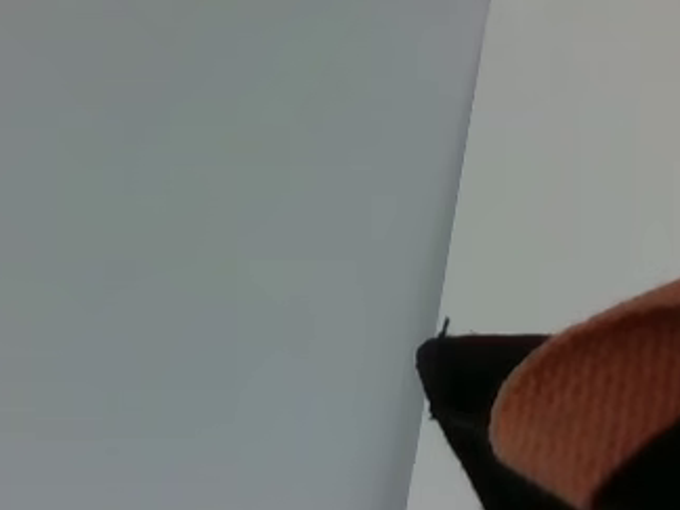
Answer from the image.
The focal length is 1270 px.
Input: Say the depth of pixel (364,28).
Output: 0.749 m
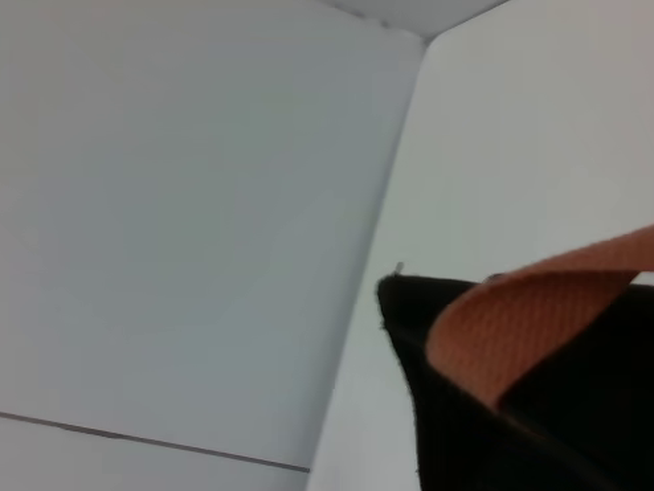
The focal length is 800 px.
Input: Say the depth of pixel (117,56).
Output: 0.657 m
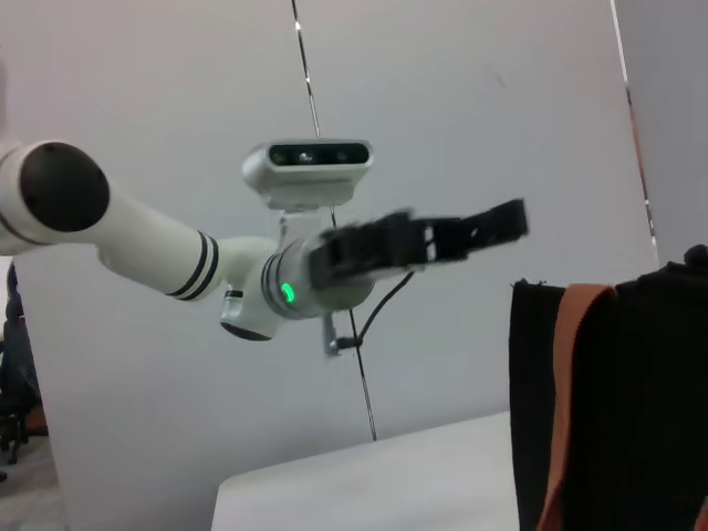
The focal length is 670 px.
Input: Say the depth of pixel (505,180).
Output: 0.874 m
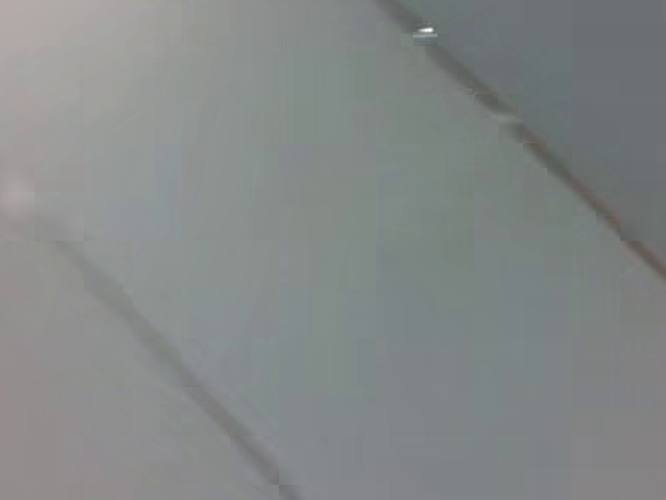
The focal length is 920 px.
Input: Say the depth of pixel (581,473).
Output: 0.859 m
